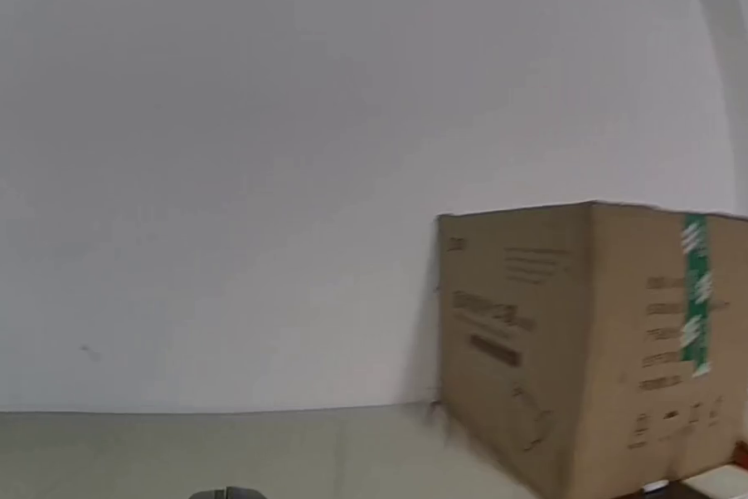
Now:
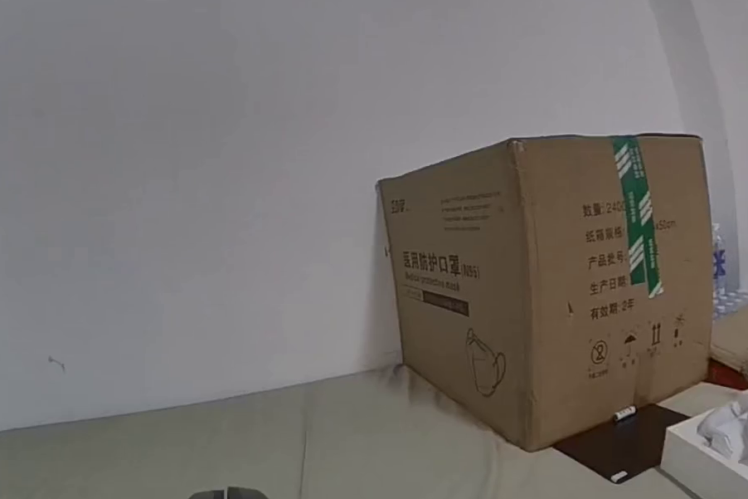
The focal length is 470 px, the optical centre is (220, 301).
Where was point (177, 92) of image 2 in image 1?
[251, 96]
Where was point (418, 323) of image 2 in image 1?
[462, 365]
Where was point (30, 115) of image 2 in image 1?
[97, 97]
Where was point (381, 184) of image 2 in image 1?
[441, 219]
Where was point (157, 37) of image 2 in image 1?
[238, 37]
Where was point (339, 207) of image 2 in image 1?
[398, 236]
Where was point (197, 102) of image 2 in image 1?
[271, 109]
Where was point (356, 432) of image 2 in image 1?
[389, 467]
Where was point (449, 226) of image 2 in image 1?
[512, 274]
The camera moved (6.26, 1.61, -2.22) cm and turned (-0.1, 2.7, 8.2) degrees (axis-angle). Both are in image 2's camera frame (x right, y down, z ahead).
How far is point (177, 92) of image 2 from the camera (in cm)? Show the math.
Same point in image 1: (251, 96)
Lens distortion: too large to triangulate
Depth ≈ 112.7 cm
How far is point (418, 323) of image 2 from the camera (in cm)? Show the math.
Same point in image 1: (462, 365)
Lens distortion: too large to triangulate
Depth ≈ 107.9 cm
